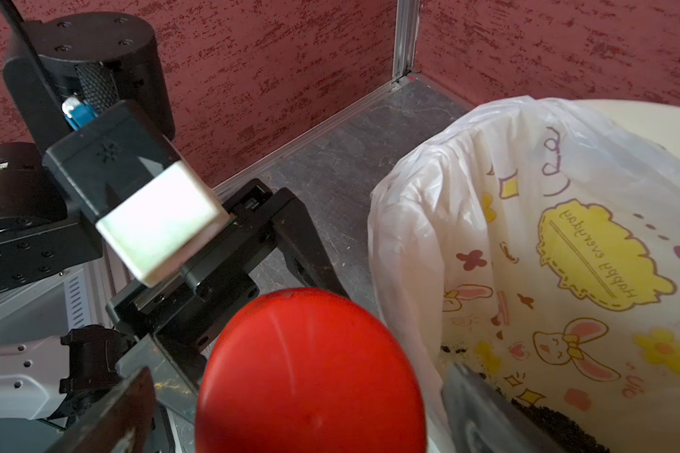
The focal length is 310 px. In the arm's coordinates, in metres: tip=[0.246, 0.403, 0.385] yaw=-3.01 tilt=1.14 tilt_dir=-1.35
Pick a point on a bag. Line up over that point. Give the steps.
Bag: pixel (532, 167)
Going straight down, the gripper lands at: (297, 387)
Error right in the image ≈ 0.165 m
Error up in the image ≈ 0.158 m
Image right, in the arm's axes = (cos(yaw), sin(yaw)) = (cos(-3.01), sin(-3.01)) = (-0.991, -0.131)
Image up, in the arm's axes = (-sin(yaw), cos(yaw)) = (0.131, -0.991)
Move = error right * image right + error up * image up = 0.165 * (-0.991, -0.131) + 0.158 * (0.131, -0.991) = (-0.143, -0.178) m
New position = tip + move = (0.246, 0.403) + (-0.143, -0.178) = (0.103, 0.225) m
Distance to move = sqrt((-0.143)^2 + (-0.178)^2) = 0.228 m
Lined up before moving (within 0.02 m)? 0.228 >= 0.02, so no
